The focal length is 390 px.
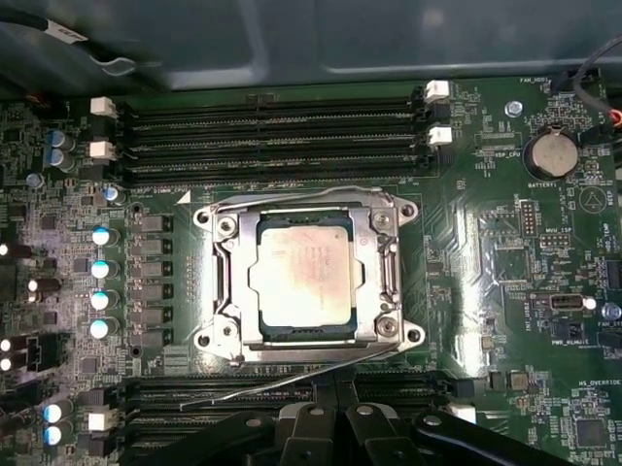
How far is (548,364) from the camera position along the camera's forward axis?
6.62 inches

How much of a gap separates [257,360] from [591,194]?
0.169 m

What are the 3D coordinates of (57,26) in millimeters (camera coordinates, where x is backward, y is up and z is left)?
(-140, 78, 92)

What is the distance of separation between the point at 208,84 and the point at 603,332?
21.2cm

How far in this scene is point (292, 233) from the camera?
169 millimetres

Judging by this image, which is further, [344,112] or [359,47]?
[344,112]

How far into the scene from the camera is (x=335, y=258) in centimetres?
16.7

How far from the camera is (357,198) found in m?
0.173

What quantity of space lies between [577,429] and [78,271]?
0.234m

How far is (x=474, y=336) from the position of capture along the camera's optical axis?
0.170 metres

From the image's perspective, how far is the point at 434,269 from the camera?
17.3 cm

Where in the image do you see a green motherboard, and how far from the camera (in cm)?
(505,252), 17.3 cm

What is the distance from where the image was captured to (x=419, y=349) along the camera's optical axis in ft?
0.560

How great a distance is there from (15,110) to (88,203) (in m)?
0.062

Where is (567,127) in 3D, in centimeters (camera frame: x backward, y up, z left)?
(-17.7, 5.1, -12.0)

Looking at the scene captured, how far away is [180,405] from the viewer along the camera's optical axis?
17.0 centimetres
